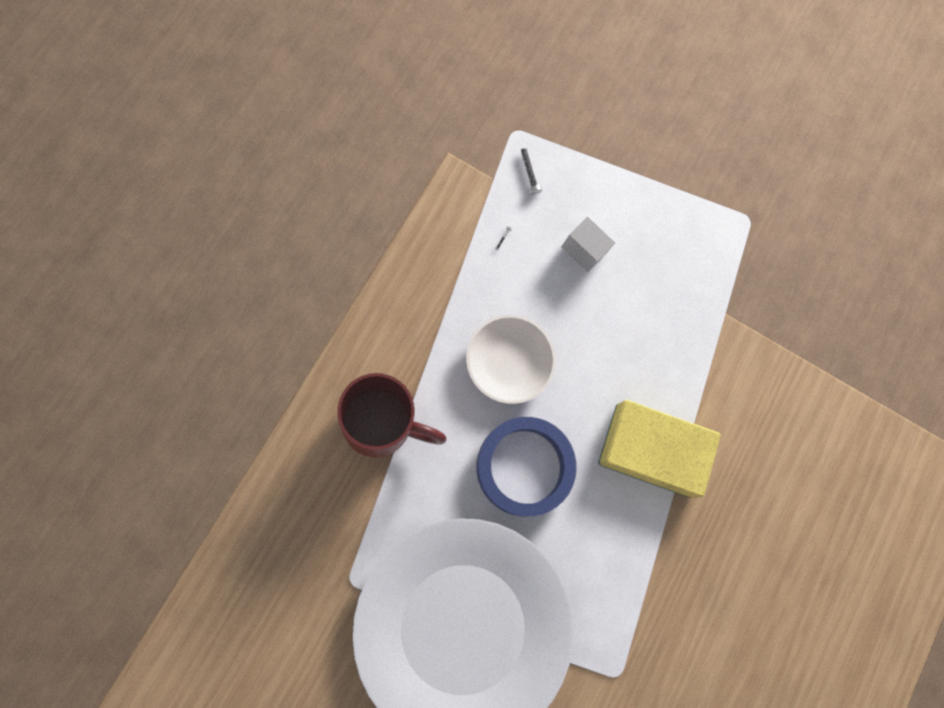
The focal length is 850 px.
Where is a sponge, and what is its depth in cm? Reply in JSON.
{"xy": [659, 449], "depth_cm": 87.5}
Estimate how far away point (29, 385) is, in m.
1.713
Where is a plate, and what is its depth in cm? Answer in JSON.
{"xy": [463, 621], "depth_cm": 84.9}
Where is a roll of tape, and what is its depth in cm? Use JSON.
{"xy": [558, 445], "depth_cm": 87.4}
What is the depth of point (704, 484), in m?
0.873
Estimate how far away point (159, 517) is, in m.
1.691
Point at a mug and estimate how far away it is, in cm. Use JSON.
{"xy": [381, 416], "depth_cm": 88.0}
